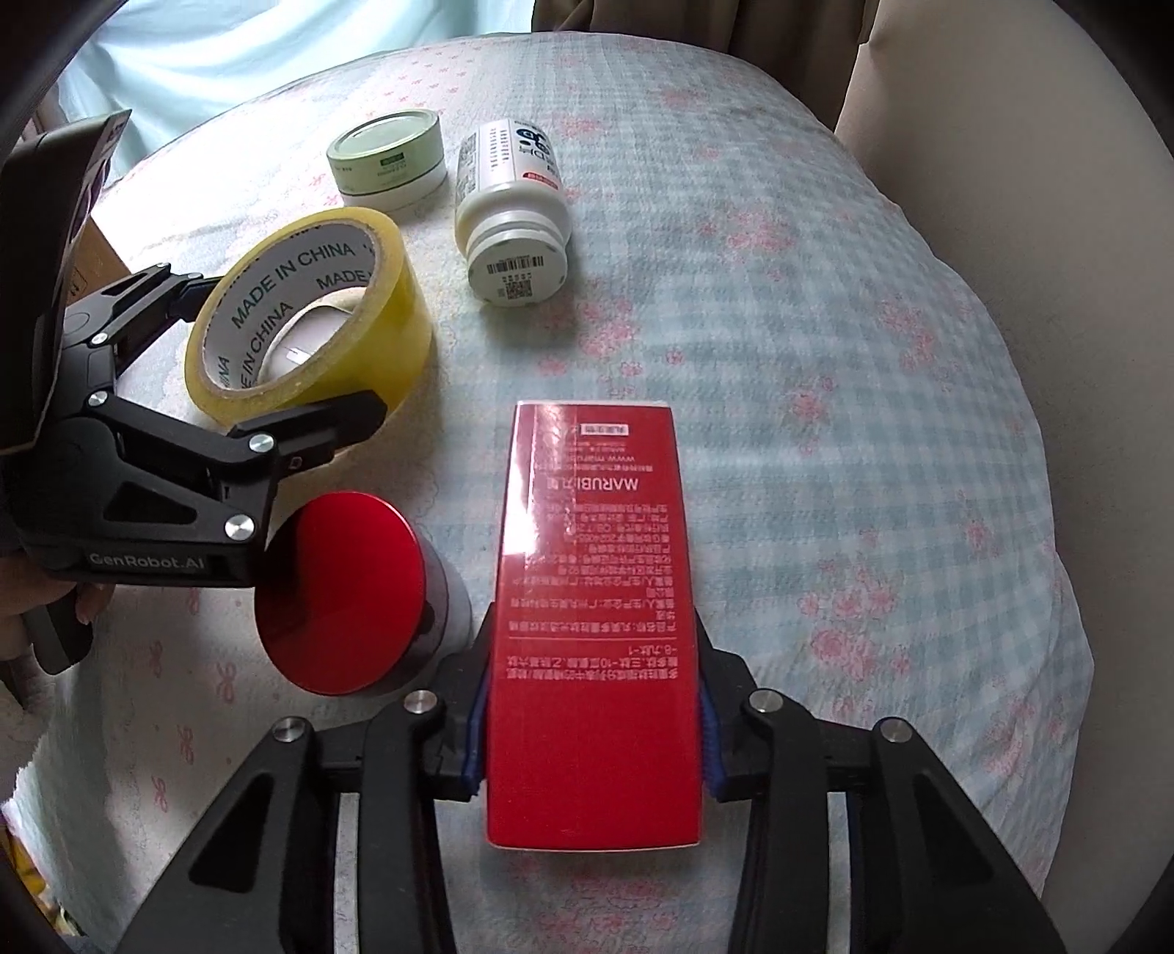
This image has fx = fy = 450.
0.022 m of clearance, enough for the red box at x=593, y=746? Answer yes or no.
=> No
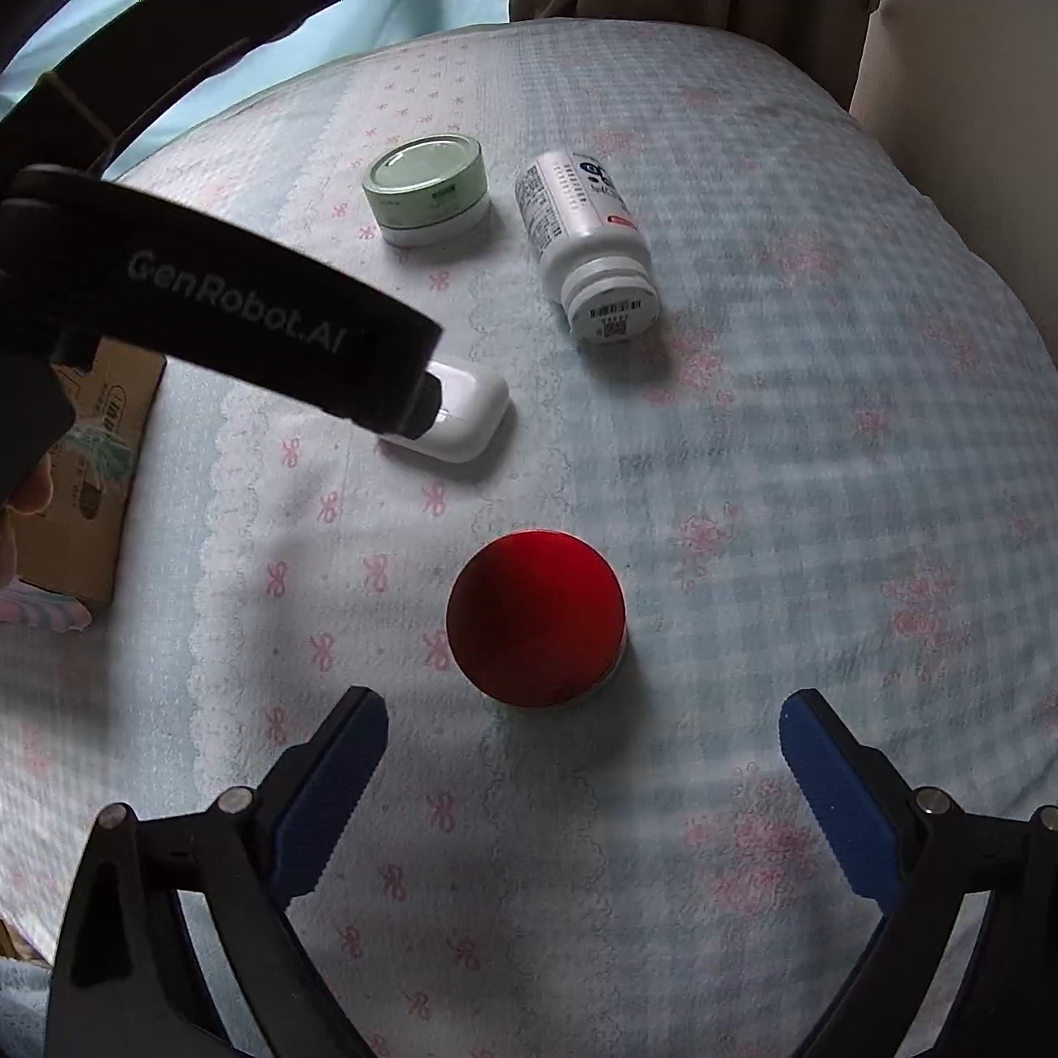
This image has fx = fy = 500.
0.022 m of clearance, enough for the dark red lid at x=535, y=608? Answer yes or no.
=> No
